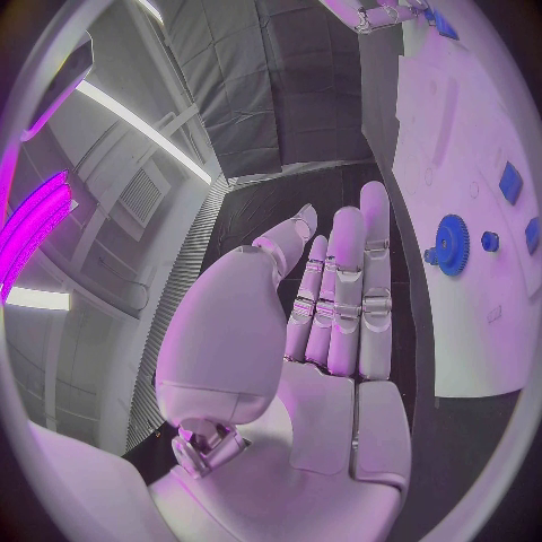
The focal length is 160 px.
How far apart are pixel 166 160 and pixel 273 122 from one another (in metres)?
1.61

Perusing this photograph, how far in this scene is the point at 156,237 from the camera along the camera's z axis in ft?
4.92

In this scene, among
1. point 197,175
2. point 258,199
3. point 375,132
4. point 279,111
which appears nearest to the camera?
point 375,132

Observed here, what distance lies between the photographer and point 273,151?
3.490 ft

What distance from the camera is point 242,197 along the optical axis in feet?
4.11

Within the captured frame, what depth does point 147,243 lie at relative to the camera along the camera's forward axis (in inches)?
56.26

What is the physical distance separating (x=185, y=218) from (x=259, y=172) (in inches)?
43.78

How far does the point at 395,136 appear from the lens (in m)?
0.24

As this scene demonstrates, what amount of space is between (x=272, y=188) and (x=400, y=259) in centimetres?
99.0

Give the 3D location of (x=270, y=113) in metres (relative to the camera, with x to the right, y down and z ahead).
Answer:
(-0.026, -0.855, 0.829)

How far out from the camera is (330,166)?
3.490ft

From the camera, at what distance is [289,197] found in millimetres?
1065

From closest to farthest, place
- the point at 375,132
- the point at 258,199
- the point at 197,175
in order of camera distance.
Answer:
the point at 375,132 → the point at 258,199 → the point at 197,175

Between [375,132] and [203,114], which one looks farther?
[203,114]

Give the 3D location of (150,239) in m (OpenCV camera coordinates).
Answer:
(-1.454, -0.308, 1.459)

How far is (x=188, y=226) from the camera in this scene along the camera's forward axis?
1.68 m

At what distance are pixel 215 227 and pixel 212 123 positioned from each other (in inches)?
26.61

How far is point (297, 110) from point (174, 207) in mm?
1728

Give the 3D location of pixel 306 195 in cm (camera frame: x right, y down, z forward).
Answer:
(22.5, -43.0, 101.7)

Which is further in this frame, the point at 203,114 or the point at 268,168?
the point at 268,168

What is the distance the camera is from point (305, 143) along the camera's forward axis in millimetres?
987

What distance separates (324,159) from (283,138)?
1.127 ft
